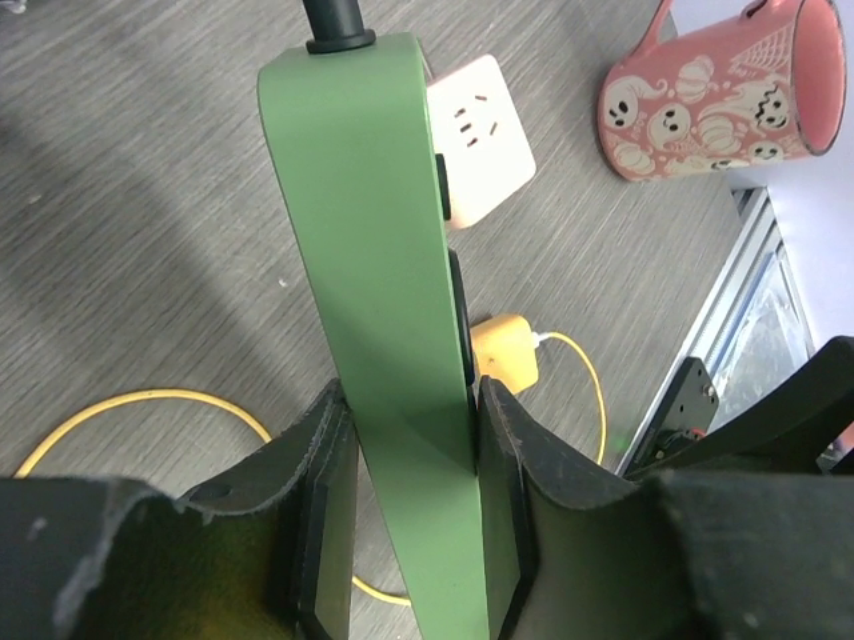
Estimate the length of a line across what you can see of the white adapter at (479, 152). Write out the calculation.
Real span ≈ 5.7 cm
Edge pixels: (455, 71), (496, 206)
Span in pixels = √((496 − 455)² + (206 − 71)²) = 141 px
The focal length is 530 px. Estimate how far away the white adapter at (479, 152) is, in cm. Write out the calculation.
Depth = focal length × real span / span in pixels = 530 × 5.7 / 141 = 21.4 cm
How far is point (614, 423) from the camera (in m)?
0.40
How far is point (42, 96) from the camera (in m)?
0.17
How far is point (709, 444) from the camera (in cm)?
20.9
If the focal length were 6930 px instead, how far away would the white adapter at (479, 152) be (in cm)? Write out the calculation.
Depth = focal length × real span / span in pixels = 6930 × 5.7 / 141 = 280.1 cm
